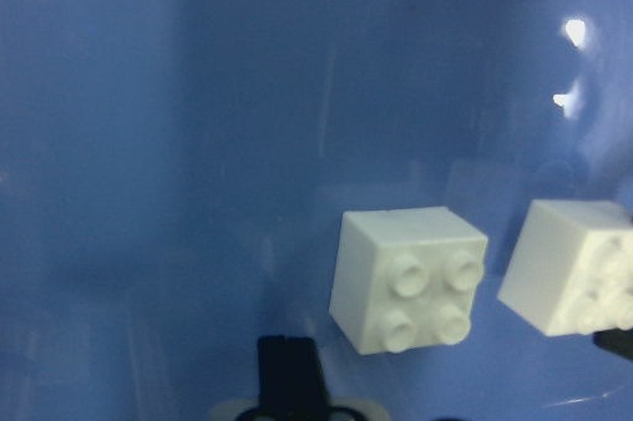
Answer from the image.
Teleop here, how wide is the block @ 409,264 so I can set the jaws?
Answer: roughly 3.8 centimeters
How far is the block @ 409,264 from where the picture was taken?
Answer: roughly 13.9 centimeters
